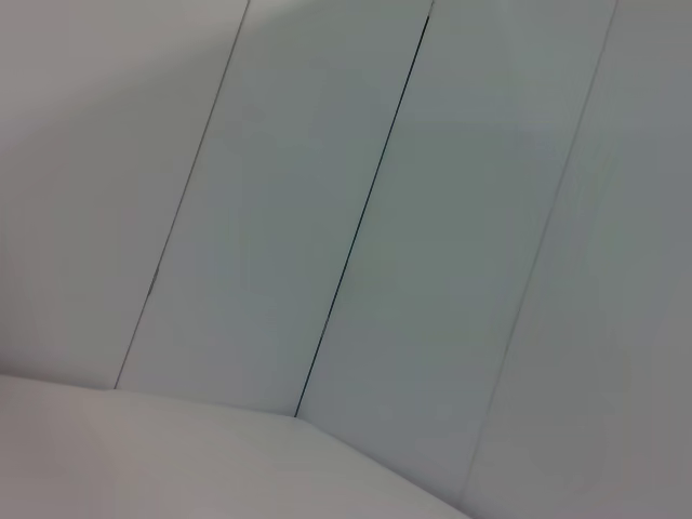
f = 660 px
As for the surface at (138, 260) and the surface at (334, 29), the farther away is the surface at (334, 29).
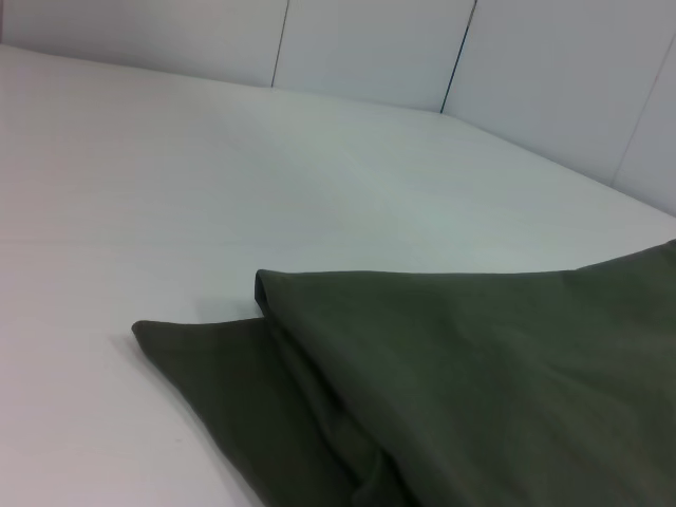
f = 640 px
As for the surface at (126, 388) and the surface at (451, 67), the farther away is the surface at (451, 67).
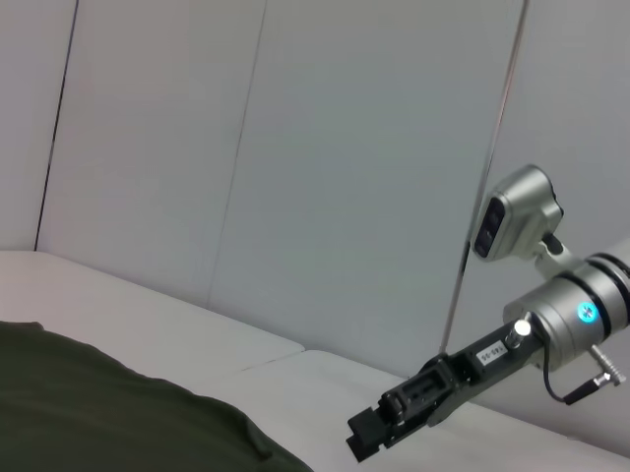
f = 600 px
As for the surface at (472, 379) and the surface at (318, 447), the farther away is the surface at (318, 447).
